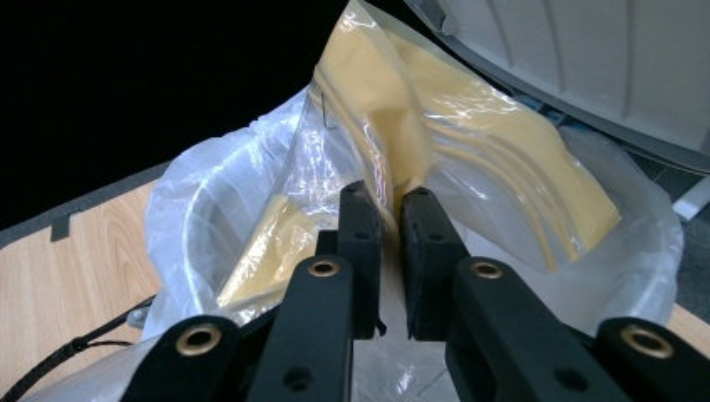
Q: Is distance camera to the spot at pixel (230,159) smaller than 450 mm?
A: Yes
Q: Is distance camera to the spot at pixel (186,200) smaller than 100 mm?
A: No
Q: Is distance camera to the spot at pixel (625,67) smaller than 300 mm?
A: Yes
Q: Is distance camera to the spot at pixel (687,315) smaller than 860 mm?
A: Yes
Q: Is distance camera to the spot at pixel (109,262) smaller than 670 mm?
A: Yes
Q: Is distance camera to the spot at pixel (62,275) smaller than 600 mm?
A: Yes
